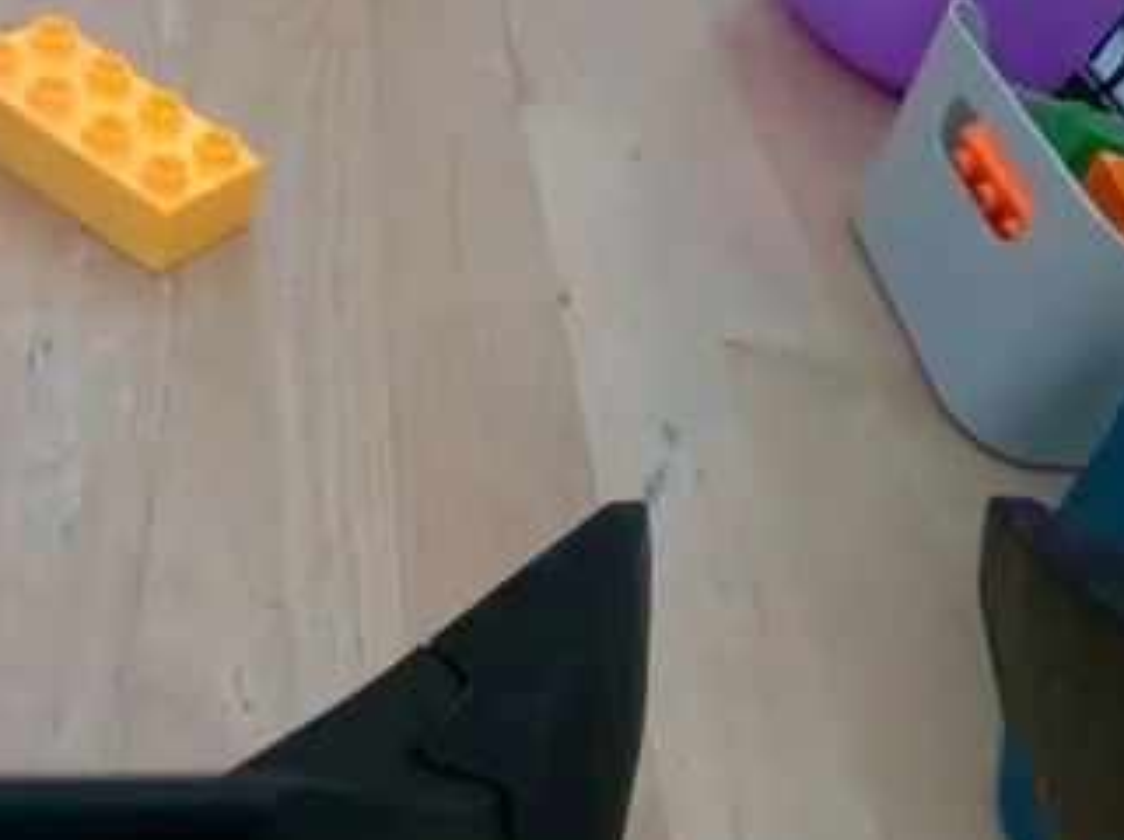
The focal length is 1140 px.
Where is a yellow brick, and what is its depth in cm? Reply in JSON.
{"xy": [47, 99], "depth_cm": 24.5}
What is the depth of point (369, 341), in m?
0.267
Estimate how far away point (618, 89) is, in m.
0.402
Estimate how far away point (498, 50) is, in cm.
38.4
